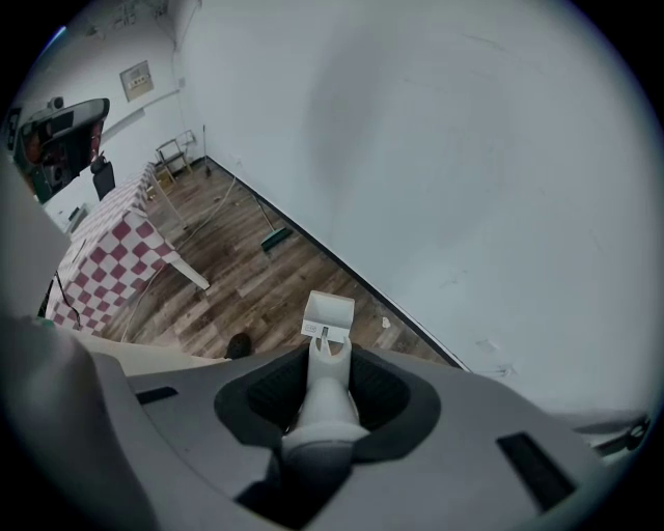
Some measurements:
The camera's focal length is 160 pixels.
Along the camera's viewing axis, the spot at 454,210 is 0.365 m out.
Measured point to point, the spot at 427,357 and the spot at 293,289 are 0.936 m apart.
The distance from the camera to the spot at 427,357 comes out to 0.787 m.
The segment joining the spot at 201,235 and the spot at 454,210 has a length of 1.755 m.
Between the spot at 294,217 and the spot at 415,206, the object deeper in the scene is the spot at 294,217.
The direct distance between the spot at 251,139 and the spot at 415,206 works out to 1.158 m.
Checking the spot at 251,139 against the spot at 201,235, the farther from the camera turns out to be the spot at 201,235.
